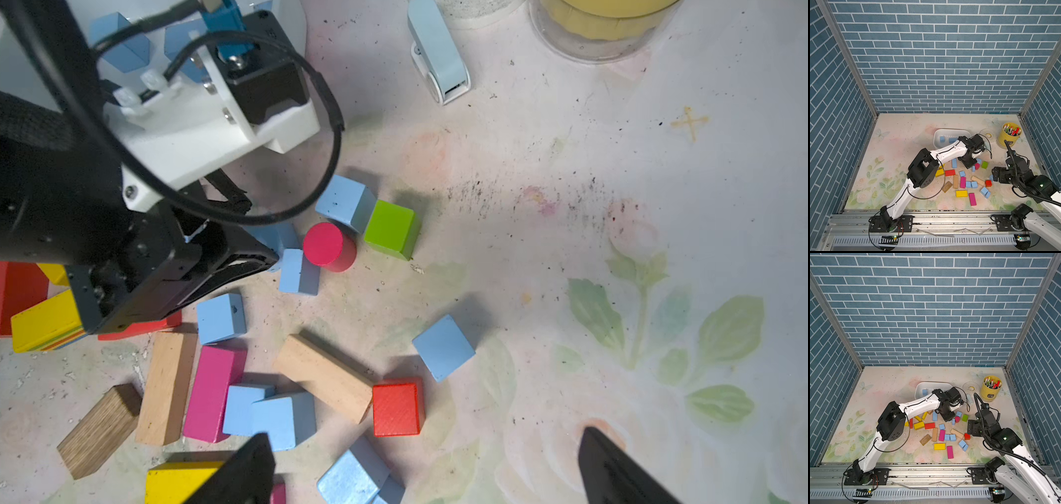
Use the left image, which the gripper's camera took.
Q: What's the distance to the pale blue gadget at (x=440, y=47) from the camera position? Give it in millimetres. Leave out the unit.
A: 249
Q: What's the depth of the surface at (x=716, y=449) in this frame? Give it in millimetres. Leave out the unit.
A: 202
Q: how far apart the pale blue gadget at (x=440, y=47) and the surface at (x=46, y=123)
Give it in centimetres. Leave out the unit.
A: 22.2
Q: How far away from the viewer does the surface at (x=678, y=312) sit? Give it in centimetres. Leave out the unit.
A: 22.1
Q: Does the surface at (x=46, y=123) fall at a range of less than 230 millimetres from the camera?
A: yes
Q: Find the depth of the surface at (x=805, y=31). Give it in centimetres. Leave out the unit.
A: 24.1
